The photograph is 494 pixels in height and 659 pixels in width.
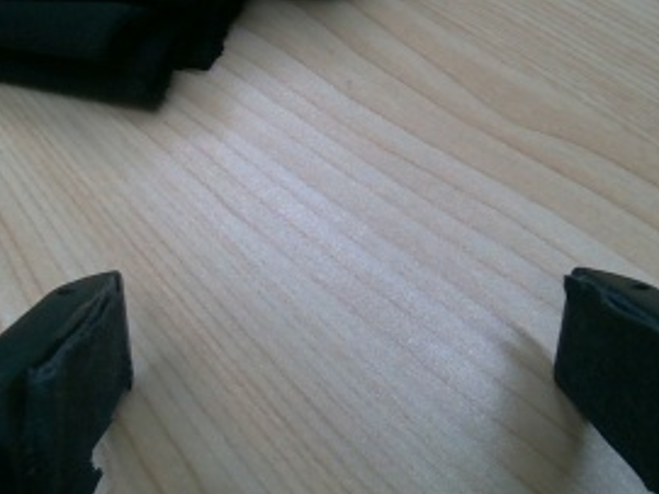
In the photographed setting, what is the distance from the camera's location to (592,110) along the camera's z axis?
14.1 cm

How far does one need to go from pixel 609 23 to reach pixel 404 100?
0.07 meters

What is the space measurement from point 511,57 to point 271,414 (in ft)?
0.38

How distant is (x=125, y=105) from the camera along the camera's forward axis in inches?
5.22

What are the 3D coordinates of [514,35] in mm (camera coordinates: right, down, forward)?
(52, -60, 154)

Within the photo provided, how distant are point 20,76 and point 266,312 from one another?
0.09m

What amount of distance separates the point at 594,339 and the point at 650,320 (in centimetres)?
1.1

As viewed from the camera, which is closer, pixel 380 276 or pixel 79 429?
pixel 79 429

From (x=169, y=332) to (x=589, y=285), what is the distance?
7.6 cm

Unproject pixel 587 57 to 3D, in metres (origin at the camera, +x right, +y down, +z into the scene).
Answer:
(0.071, -0.052, 0.151)

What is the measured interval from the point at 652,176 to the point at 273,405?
0.10 meters

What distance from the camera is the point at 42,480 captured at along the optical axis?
0.186 ft

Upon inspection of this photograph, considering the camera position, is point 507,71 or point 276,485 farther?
point 507,71

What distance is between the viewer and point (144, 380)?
98mm

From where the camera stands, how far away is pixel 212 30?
143 millimetres

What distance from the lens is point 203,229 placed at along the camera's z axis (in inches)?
4.56

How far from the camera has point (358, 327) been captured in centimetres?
10.7

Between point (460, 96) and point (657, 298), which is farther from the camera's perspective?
point (460, 96)

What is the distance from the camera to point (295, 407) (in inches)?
3.87

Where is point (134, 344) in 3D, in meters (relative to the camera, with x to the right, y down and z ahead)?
(-0.039, 0.019, 0.102)

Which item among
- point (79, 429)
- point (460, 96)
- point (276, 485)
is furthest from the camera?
point (460, 96)

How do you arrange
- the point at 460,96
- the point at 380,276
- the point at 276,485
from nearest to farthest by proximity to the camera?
the point at 276,485
the point at 380,276
the point at 460,96

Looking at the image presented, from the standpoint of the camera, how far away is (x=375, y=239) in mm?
117
